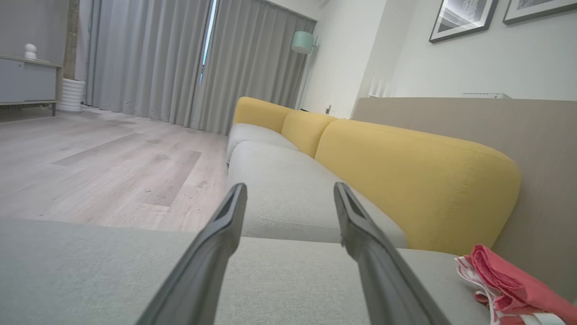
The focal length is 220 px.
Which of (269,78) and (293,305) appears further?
(269,78)

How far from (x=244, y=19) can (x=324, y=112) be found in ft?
6.564

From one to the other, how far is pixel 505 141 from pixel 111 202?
168.9cm

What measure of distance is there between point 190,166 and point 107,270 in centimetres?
160.8

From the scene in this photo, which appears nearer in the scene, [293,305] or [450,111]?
[293,305]

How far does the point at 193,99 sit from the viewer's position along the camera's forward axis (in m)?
3.311

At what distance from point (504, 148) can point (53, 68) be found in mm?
3307

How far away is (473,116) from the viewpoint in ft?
3.079

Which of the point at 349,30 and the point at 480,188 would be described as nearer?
the point at 480,188

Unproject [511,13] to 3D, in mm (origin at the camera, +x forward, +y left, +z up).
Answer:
(1028, -1135, 803)

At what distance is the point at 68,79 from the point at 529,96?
12.283ft

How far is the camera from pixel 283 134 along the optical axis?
2654mm

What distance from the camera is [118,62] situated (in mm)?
2938

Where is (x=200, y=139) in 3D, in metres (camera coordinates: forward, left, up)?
(2.794, 1.104, 0.408)

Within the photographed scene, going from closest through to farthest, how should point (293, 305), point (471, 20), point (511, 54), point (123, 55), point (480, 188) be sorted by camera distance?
point (293, 305) < point (480, 188) < point (511, 54) < point (471, 20) < point (123, 55)

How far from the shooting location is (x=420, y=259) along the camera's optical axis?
1.616 feet

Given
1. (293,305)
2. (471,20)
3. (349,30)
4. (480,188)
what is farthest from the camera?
(349,30)

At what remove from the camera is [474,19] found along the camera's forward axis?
1.219 metres

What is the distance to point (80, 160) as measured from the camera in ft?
4.414

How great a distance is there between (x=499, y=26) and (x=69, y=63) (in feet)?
12.246

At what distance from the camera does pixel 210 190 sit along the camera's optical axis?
56.53 inches

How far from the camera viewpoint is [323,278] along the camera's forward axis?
0.329 m

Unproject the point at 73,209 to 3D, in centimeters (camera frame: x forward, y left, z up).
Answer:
(89.1, 90.2, -15.7)
